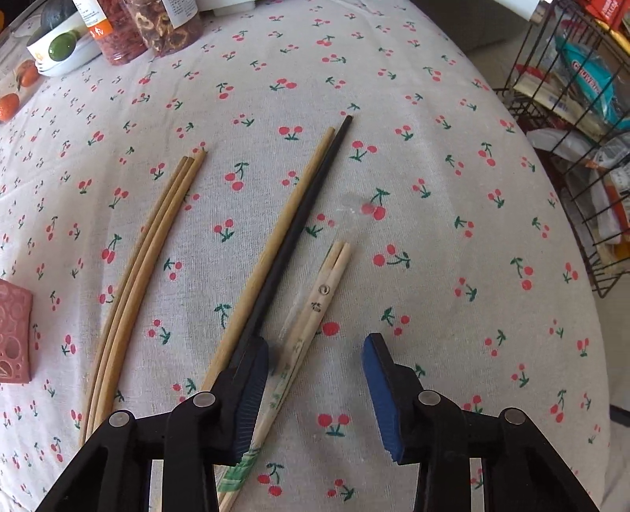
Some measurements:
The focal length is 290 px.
For pixel [439, 458] and pixel [307, 423], whose distance to the camera is larger? Format: JSON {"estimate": "pixel [307, 423]"}
Straight-line distance, pixel [307, 423] to pixel [480, 150] in centimeters? Format: JSON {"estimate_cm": 18.1}
How far does the camera sit from pixel [195, 382] in centimeters? Format: JSON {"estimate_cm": 12.2}
Report the depth value at pixel [261, 381]. Report lengths in centimeters. Format: JSON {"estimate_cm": 8.8}
Pixel [480, 150] is less than 20 cm from camera, true? Format: JSON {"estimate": true}
